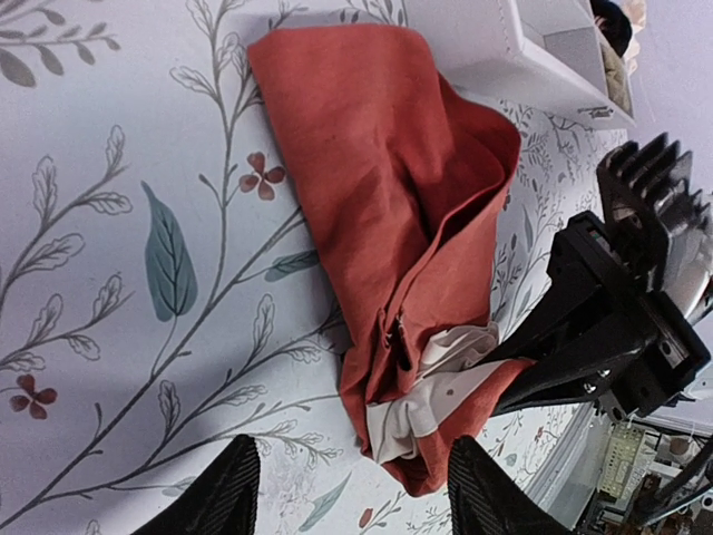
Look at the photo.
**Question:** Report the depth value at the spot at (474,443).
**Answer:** 84 mm

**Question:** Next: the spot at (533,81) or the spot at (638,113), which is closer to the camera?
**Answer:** the spot at (533,81)

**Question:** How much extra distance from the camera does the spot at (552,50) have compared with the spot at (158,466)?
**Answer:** 142 mm

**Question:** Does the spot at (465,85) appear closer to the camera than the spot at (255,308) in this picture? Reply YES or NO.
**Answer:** NO

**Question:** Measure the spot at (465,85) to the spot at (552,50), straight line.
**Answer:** 144 mm

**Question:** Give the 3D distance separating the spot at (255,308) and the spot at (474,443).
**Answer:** 70 mm

